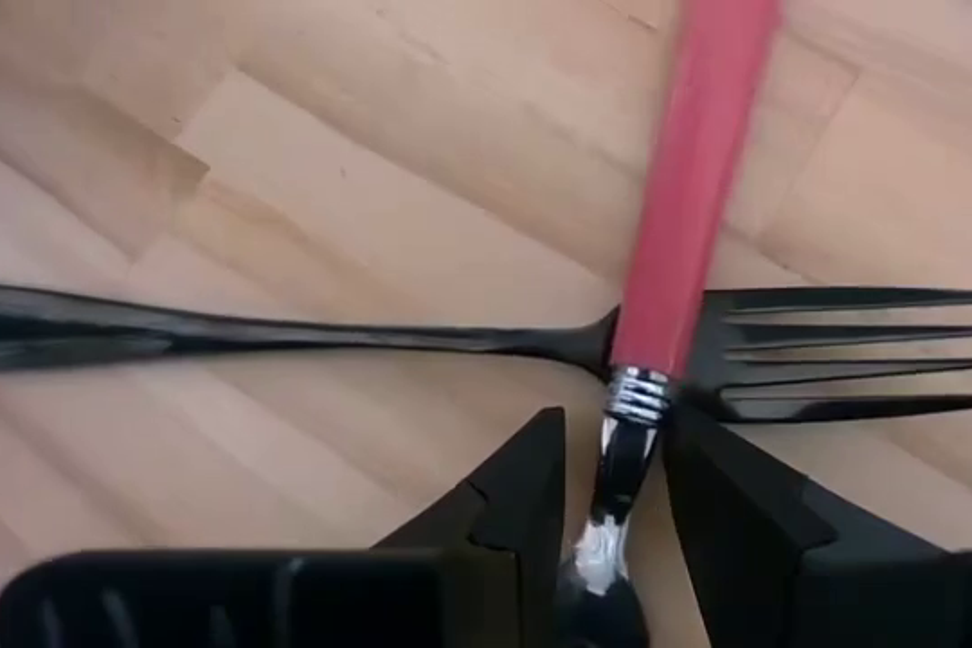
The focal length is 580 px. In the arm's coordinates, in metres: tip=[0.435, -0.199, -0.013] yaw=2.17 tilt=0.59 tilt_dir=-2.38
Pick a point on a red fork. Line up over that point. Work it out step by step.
Red fork: at (688, 198)
Spot straight below the gripper: (622, 426)
Gap right in the image ≈ 0.011 m
Gap up in the image ≈ 0.036 m
Image right, in the arm's axes = (cos(yaw), sin(yaw)) = (cos(2.17), sin(2.17)) = (-0.564, 0.826)
Image up, in the arm's axes = (-sin(yaw), cos(yaw)) = (-0.826, -0.564)
Move = gap right × image right + gap up × image up = 0.011 × (-0.564, 0.826) + 0.036 × (-0.826, -0.564) = (-0.036, -0.011) m
New position = tip + move = (0.435, -0.199) + (-0.036, -0.011) = (0.399, -0.210) m
Distance to move = √((-0.036)² + (-0.011)²) = 0.038 m
Already lined up (within 0.02 m)? 0.038 ≥ 0.02, so no
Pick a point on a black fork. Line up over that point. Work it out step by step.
Black fork: at (711, 353)
Spot straight below the gripper: (622, 426)
Gap right in the image ≈ 0.015 m
Gap up in the image ≈ 0.011 m
Image right, in the arm's axes = (cos(yaw), sin(yaw)) = (cos(2.17), sin(2.17)) = (-0.564, 0.826)
Image up, in the arm's axes = (-sin(yaw), cos(yaw)) = (-0.826, -0.564)
Move = gap right × image right + gap up × image up = 0.015 × (-0.564, 0.826) + 0.011 × (-0.826, -0.564) = (-0.018, 0.006) m
New position = tip + move = (0.435, -0.199) + (-0.018, 0.006) = (0.417, -0.193) m
Distance to move = √((-0.018)² + 0.006²) = 0.019 m
Already lined up (within 0.02 m)? 0.019 < 0.02, so yes
